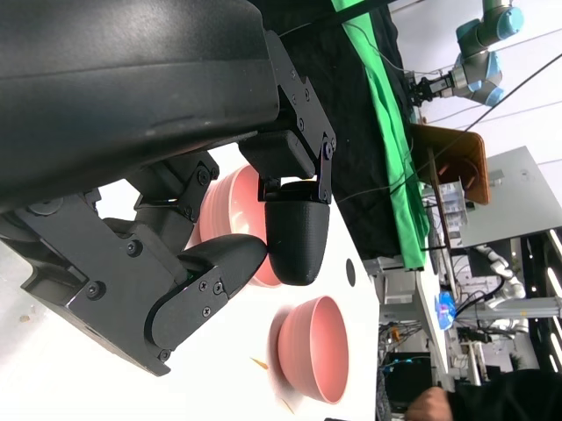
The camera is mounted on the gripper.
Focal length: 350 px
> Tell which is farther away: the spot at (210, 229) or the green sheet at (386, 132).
the green sheet at (386, 132)
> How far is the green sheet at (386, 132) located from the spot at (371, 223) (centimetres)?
30.6 centimetres
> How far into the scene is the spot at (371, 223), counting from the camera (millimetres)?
1125 millimetres
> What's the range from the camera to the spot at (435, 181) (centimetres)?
106.1 centimetres
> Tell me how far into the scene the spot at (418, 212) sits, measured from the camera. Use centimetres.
120.0 centimetres
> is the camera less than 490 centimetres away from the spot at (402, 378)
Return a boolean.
true
